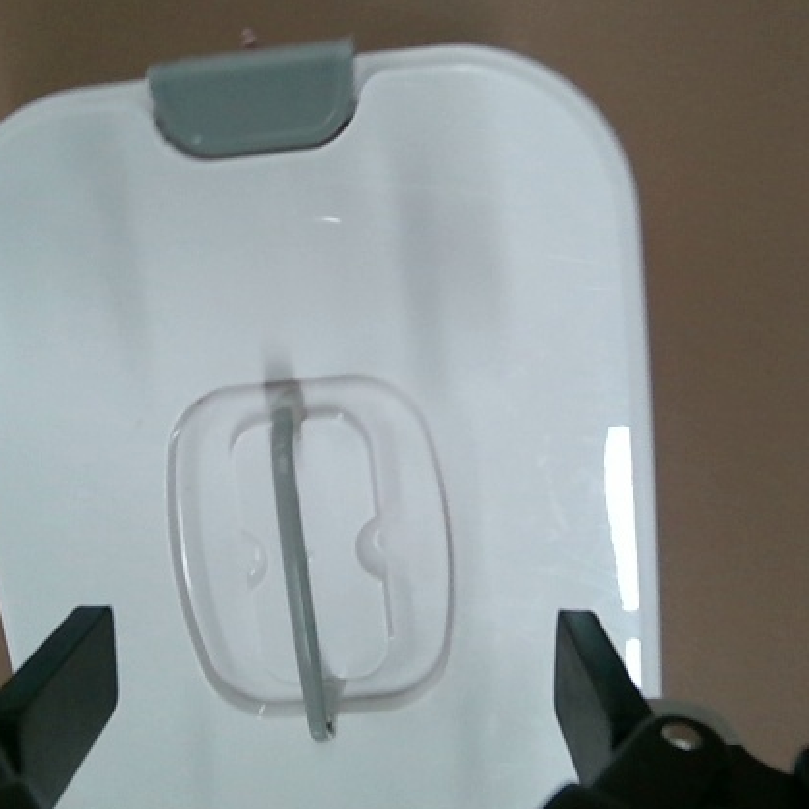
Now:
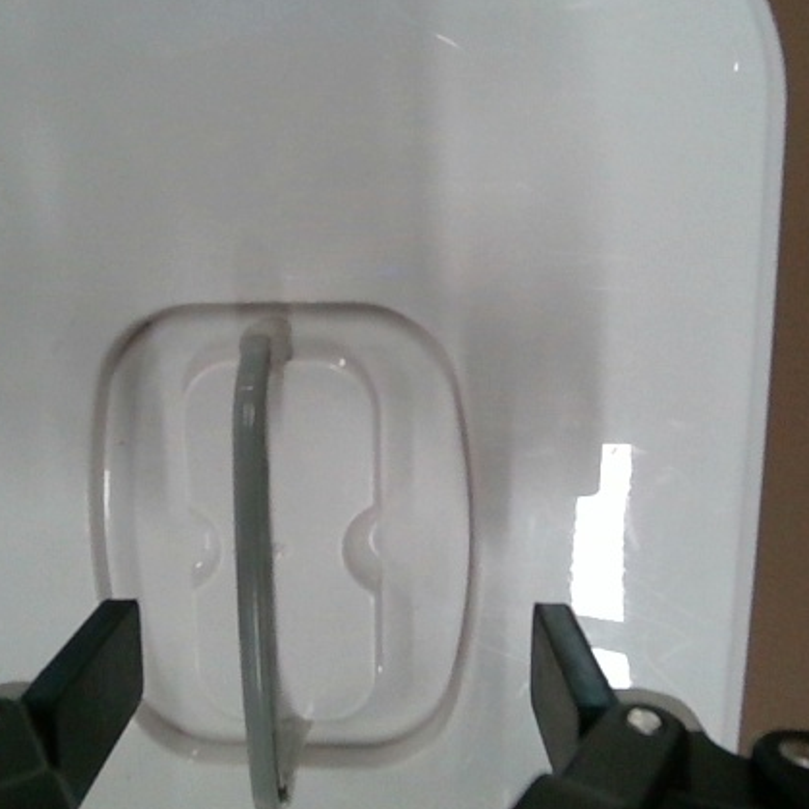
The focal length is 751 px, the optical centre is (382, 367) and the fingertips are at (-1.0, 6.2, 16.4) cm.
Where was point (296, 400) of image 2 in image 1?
[312, 447]
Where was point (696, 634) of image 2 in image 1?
[616, 587]
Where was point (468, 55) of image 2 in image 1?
[409, 200]
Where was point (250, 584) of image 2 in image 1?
[294, 582]
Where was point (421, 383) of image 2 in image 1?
[401, 426]
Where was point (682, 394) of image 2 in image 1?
[584, 418]
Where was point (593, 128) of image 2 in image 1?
[500, 242]
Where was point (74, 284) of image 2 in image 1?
[146, 379]
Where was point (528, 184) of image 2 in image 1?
[458, 283]
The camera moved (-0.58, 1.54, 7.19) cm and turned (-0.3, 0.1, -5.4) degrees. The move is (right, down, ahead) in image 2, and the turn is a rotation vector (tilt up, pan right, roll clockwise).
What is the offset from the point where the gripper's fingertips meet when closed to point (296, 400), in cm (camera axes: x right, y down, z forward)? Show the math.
Match in image 1: (312, 447)
Lens distortion: small
Without the rotation = (312, 447) rotated by (0.3, -0.1, 5.4) degrees = (304, 436)
Disparity in y = 436 - 400 = 36 px
Pixels from centre = 436 - 367 = 69 px
Depth = (focal length · move down - pixels from centre · move ahead) / disparity = (751 · 1.54 - 69 · 7.19) / 36 = (1156.54 - 496.11) / 36 = 660.43 / 36 = 18.3 cm
Right of the camera = (x - centre x) · depth / focal length = (296 - 382) · 18.3 / 751 = -2.1 cm
Down from the camera = (y - centre y) · depth / focal length = (400 - 367) · 18.3 / 751 = 0.8 cm
From the fingertips = (right, down, depth) - fingertips = (-2.1, 0.8, 18.3) - (-1.0, 6.2, 16.4) = (-1.1, -5.4, 1.9) cm
Is that point where the fingertips would close? no
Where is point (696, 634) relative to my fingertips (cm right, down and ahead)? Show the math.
Match in image 1: (616, 587)
Lens distortion: small
Without the rotation = (616, 587) rotated by (0.3, -0.1, 5.4) degrees = (593, 604)
Disparity in x = 593 - 696 = -103 px
Pixels from centre = 593 - 382 = 211 px
Depth = (focal length · move right - pixels from centre · move ahead) / disparity = (751 · (-0.58) - 211 · 7.19) / (-103) = (-435.58 - 1517.09) / (-103) = -1952.67 / (-103) = 19.0 cm
Right of the camera = (x - centre x) · depth / focal length = (696 - 382) · 19.0 / 751 = 7.9 cm
Down from the camera = (y - centre y) · depth / focal length = (634 - 367) · 19.0 / 751 = 6.8 cm
From the fingertips = (right, down, depth) - fingertips = (7.9, 6.8, 19.0) - (-1.0, 6.2, 16.4) = (8.9, 0.6, 2.6) cm
Is that point where the fingertips would close? no
